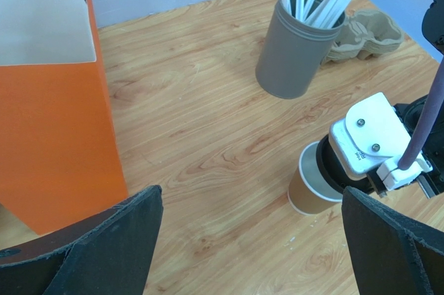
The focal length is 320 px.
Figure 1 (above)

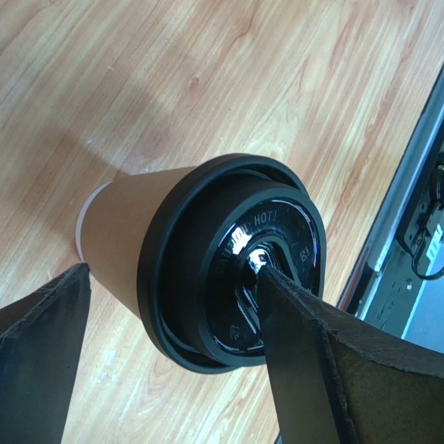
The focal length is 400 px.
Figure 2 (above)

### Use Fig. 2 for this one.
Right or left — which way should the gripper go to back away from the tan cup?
Right.

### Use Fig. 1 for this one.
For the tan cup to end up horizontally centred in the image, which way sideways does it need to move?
Left.

